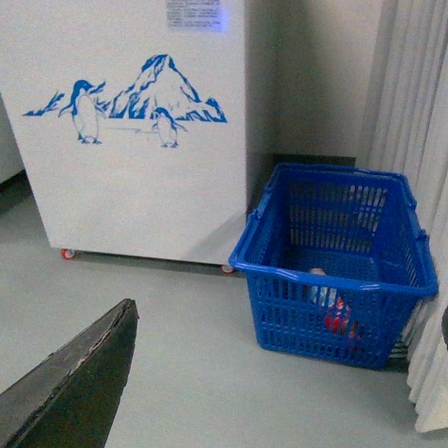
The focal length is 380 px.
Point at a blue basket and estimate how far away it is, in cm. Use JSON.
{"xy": [284, 325], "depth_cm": 72.5}
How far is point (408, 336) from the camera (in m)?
0.732
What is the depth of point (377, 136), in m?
1.037
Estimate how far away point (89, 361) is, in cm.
7.7
